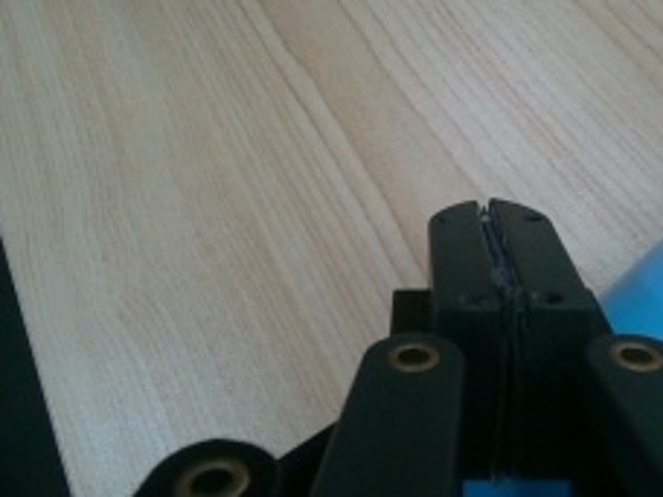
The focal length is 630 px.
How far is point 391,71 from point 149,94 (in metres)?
0.068

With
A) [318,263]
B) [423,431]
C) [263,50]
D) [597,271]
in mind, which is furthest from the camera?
[263,50]

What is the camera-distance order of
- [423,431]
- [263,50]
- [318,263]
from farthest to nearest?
[263,50]
[318,263]
[423,431]

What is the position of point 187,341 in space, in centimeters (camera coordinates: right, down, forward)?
(-3.2, 2.1, 15.0)

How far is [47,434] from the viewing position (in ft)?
0.513

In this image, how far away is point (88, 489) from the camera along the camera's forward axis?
0.478ft

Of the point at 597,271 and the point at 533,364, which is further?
the point at 597,271

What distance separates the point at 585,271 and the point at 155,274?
100mm

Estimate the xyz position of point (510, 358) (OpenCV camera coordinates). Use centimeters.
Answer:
(2.2, 1.3, 7.5)

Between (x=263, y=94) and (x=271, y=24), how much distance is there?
0.023 metres

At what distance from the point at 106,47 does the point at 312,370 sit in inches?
4.61

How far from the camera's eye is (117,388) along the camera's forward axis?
15.2 cm

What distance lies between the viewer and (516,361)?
7.4 centimetres

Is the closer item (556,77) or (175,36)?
(556,77)

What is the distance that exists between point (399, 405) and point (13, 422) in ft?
0.424

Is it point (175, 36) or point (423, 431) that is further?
point (175, 36)

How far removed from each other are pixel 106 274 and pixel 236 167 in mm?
41

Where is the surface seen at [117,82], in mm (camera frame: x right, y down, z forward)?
(-59, -47, 186)

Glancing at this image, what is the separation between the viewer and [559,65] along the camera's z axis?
144 mm

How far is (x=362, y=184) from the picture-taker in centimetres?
15.0

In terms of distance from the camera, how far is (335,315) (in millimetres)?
141

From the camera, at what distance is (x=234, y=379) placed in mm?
143

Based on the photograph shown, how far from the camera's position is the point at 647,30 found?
0.140 metres
